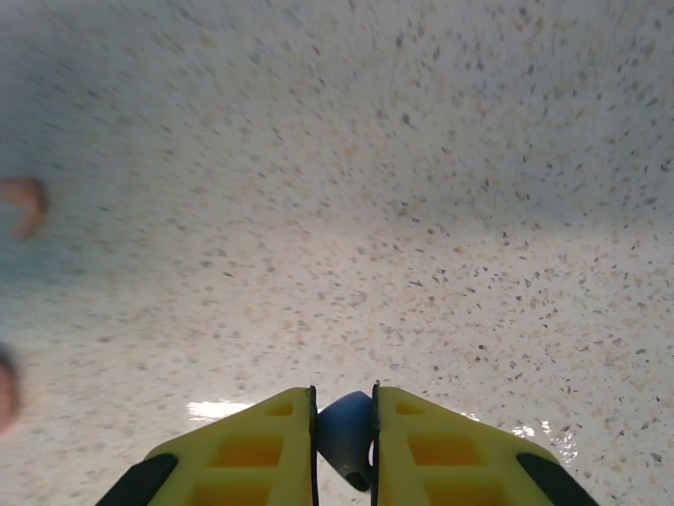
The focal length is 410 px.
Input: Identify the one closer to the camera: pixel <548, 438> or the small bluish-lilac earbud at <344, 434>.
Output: small bluish-lilac earbud at <344, 434>
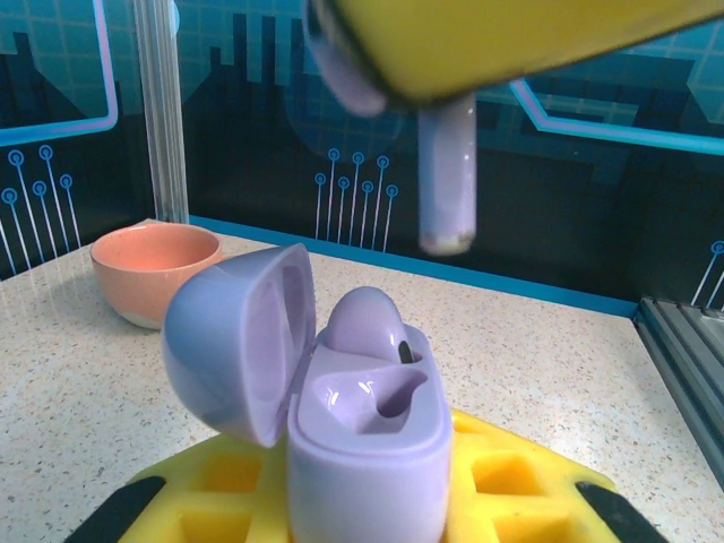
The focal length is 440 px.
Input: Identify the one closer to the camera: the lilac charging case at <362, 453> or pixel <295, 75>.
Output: lilac charging case at <362, 453>
